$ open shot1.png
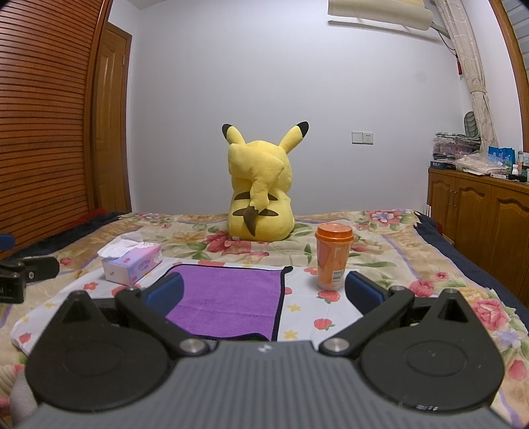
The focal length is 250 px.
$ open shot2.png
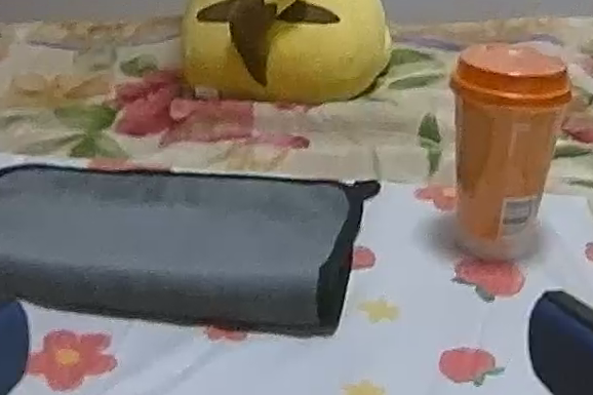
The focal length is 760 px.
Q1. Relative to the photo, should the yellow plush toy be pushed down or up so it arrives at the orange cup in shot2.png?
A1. Down

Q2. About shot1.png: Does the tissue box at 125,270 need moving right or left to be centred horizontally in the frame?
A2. Right

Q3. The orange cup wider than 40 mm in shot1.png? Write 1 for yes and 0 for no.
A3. 1

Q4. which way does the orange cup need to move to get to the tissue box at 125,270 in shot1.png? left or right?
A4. Left

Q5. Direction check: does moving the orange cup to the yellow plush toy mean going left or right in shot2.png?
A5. Left

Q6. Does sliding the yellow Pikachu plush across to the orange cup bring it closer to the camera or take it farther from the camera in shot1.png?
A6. Closer

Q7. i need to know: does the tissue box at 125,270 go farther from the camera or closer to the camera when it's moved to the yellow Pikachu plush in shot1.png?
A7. Farther

